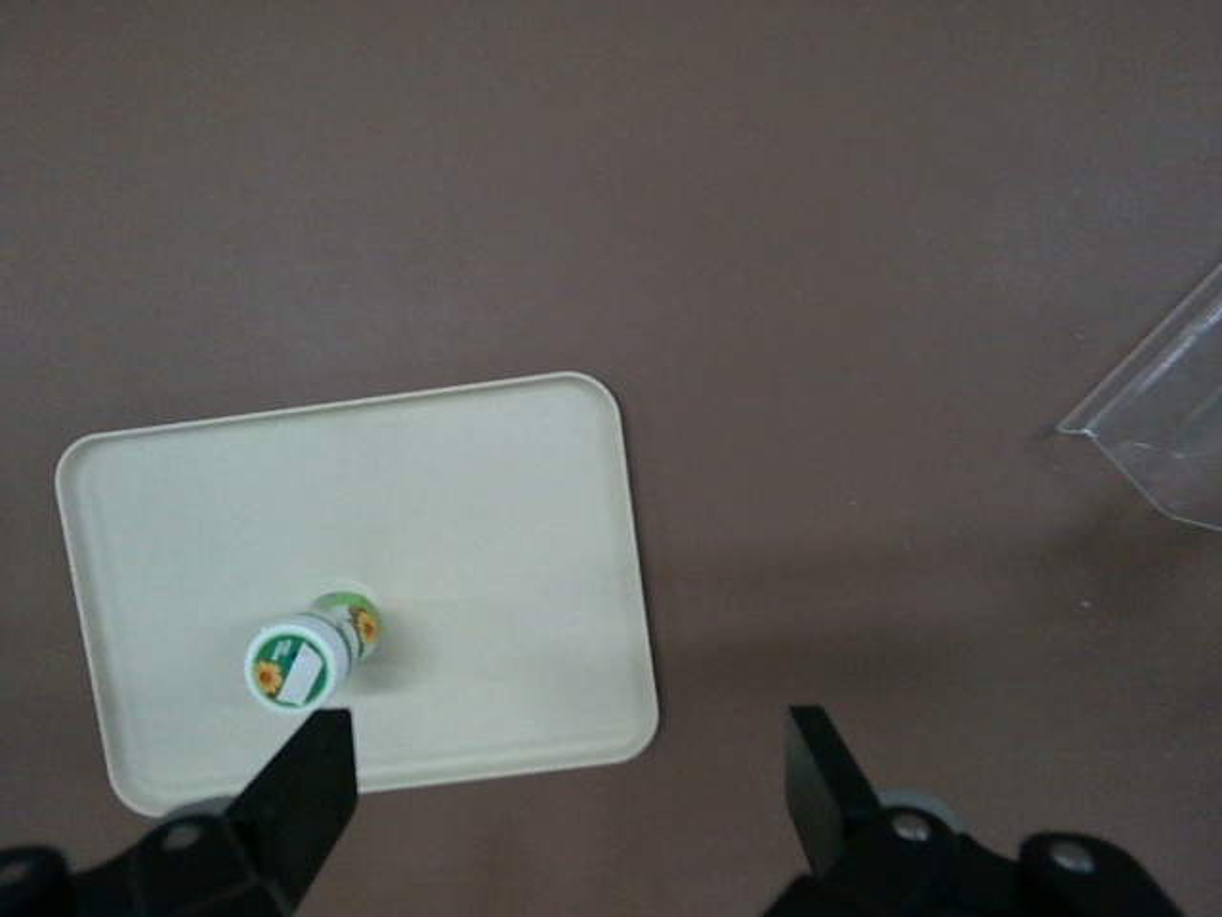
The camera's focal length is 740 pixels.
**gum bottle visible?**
Yes

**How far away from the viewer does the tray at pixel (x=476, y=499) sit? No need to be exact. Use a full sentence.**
From the lens, the tray at pixel (x=476, y=499) is about 502 mm away.

